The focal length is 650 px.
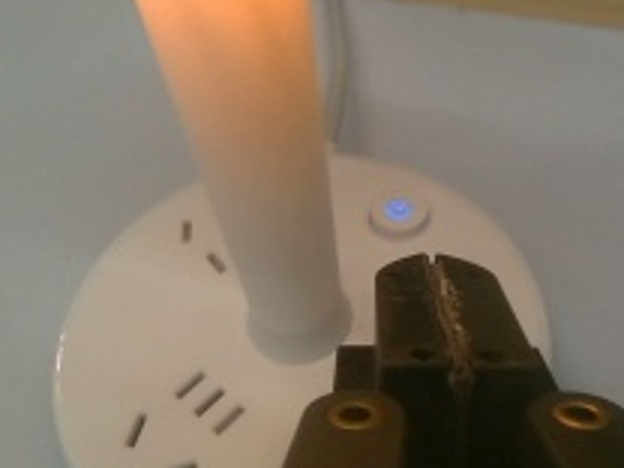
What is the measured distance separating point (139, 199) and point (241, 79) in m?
0.146

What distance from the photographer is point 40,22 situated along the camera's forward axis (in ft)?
1.001

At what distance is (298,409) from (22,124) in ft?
0.588

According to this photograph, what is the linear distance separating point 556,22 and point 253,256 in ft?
0.698

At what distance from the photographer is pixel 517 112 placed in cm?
23.7

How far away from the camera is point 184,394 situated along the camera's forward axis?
0.466ft

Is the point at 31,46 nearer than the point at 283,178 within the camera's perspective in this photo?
No

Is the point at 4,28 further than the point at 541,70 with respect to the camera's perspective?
Yes

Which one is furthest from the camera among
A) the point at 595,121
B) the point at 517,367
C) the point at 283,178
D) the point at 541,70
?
the point at 541,70

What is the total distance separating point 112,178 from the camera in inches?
9.20

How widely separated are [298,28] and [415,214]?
85mm

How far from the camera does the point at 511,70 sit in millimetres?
255

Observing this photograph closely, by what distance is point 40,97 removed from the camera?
10.57 inches

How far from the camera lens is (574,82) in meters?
0.246

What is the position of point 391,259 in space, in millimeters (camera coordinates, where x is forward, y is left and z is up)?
(162, -20, -7)

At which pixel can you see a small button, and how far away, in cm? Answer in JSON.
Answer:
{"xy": [400, 214], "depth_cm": 16.7}

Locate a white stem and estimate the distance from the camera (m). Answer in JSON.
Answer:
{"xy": [229, 115], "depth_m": 0.093}

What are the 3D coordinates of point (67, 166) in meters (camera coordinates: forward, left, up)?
(0.240, 0.086, 0.023)

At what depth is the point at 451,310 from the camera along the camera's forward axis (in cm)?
8.9
